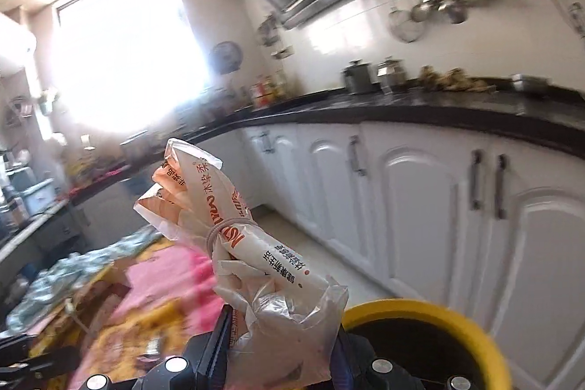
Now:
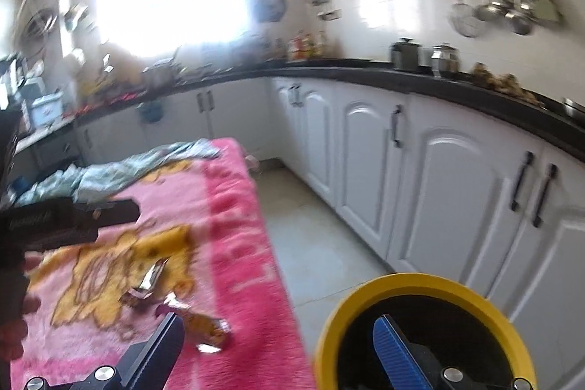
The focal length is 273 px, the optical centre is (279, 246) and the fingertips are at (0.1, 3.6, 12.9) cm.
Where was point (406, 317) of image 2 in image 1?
[380, 340]
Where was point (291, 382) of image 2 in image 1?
out of view
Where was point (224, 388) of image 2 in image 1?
out of view
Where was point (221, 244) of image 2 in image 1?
[206, 310]
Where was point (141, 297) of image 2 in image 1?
[151, 361]
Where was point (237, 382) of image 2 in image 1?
out of view
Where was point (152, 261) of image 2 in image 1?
[154, 332]
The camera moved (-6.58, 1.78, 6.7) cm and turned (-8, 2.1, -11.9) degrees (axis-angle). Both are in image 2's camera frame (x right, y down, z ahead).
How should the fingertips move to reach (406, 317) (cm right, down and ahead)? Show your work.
Same point in image 1: (380, 340)
Lens distortion: too large to triangulate
Depth ≈ 32.4 cm
Right of the camera ≈ 16.8 cm
Down from the camera ≈ 9.4 cm
Offset = (right, down, depth) - fingertips = (16.8, 9.4, 32.4) - (0.1, 3.6, 12.9) = (16.7, 5.8, 19.5) cm
Would the fingertips close on that exact spot? no
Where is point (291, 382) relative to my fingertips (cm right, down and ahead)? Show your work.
Same point in image 1: out of view, so can't triangulate
Depth ≈ 19.0 cm
Right of the camera ≈ 0.9 cm
Down from the camera ≈ 10.4 cm
Offset = (right, down, depth) - fingertips = (0.9, 10.4, 19.0) - (0.1, 3.6, 12.9) = (0.8, 6.8, 6.1) cm
Would the fingertips close on that exact spot? no
